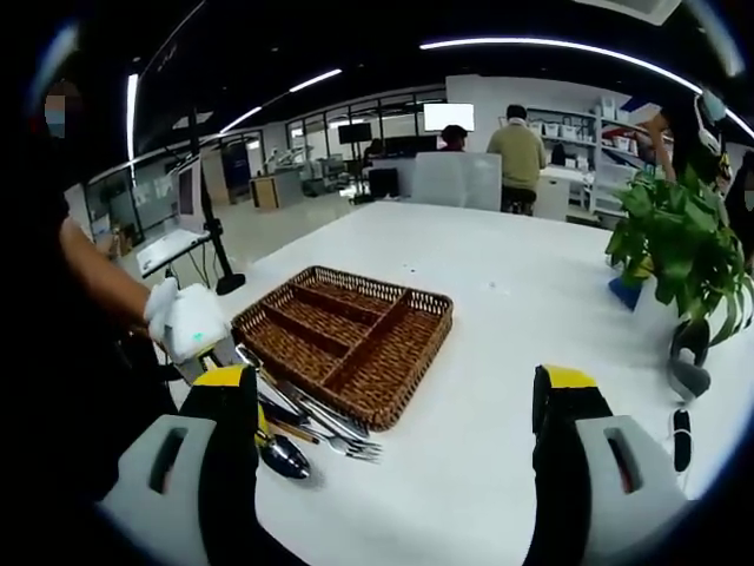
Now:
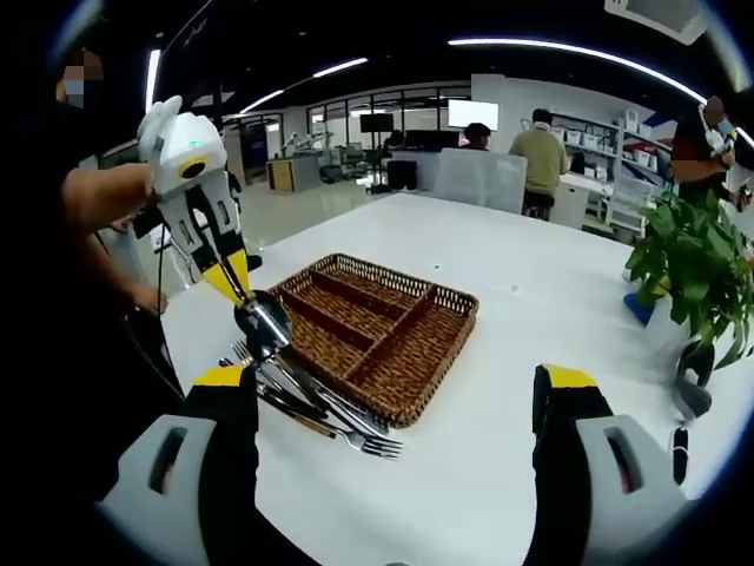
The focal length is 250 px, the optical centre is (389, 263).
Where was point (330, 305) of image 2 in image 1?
[310, 317]
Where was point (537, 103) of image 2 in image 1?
[512, 99]
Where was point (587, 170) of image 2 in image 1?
[568, 161]
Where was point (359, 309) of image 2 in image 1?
[337, 318]
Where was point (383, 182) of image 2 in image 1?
[366, 191]
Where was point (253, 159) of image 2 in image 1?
[236, 178]
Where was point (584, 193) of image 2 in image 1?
[566, 184]
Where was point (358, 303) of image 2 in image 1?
[336, 312]
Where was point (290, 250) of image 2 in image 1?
[270, 266]
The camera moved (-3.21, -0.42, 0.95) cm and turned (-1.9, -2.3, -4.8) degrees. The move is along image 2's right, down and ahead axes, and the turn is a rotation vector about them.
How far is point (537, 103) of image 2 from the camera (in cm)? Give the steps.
In image 1: (512, 99)
Lens distortion: too large to triangulate
Estimated depth ≈ 330.5 cm
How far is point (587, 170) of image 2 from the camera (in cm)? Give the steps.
In image 1: (568, 161)
Lens distortion: too large to triangulate
Estimated depth ≈ 328.5 cm
